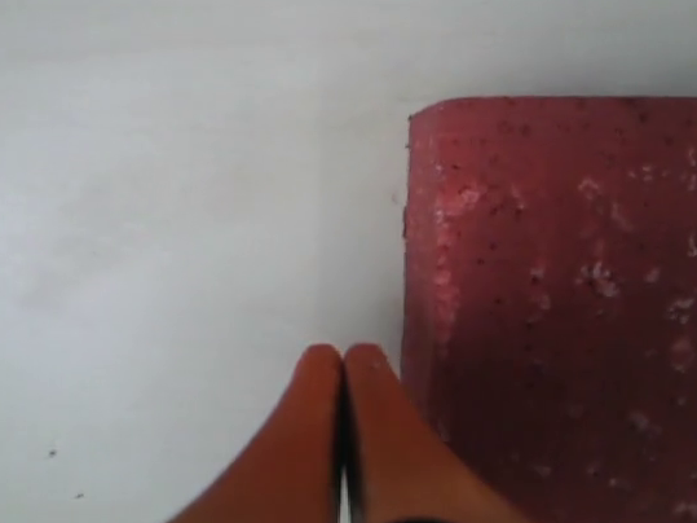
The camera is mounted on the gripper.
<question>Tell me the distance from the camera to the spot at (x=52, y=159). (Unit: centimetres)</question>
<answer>16.6 cm from the camera.</answer>
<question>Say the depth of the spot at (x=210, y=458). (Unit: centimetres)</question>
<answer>18.0 cm, roughly.</answer>
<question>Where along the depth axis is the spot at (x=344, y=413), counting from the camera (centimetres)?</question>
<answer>Looks like 10.1 cm.</answer>
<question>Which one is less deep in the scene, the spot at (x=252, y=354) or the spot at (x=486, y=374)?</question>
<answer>The spot at (x=486, y=374), by the look of it.</answer>
